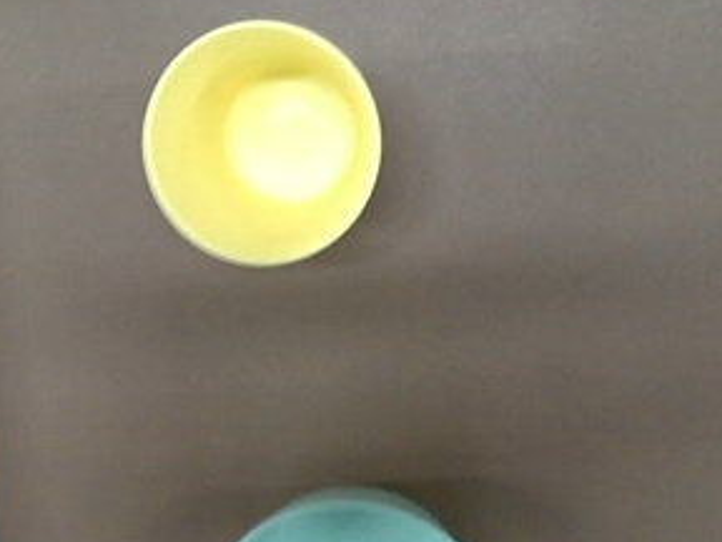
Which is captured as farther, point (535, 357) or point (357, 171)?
point (535, 357)

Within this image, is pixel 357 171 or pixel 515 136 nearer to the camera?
pixel 357 171

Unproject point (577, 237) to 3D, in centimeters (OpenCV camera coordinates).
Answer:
(8.6, -1.3, 39.8)

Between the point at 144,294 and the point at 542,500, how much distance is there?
0.193 m

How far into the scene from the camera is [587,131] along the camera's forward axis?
0.391 meters

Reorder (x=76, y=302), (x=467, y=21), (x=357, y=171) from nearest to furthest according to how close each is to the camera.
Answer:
1. (x=357, y=171)
2. (x=467, y=21)
3. (x=76, y=302)

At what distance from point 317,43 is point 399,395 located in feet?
0.542

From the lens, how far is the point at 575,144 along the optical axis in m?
0.392

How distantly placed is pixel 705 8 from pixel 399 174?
129mm

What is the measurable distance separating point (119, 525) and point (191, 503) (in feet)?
0.118

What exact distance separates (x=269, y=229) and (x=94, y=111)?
0.092 m

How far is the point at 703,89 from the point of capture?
15.21 inches

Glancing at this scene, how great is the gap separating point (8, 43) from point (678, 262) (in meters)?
0.283

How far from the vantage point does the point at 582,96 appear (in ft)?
1.275

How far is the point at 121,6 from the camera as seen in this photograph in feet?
1.274

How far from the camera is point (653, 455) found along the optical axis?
41.2 centimetres

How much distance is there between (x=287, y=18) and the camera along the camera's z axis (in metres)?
0.387

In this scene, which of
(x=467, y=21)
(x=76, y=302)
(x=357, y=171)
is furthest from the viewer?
(x=76, y=302)

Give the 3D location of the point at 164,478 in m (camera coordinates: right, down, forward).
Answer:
(-0.088, 0.092, 0.422)

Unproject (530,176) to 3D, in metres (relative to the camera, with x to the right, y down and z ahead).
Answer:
(0.067, -0.036, 0.394)

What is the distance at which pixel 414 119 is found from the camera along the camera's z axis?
392 mm

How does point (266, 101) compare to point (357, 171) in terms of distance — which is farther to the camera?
point (266, 101)

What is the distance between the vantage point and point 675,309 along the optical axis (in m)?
0.401
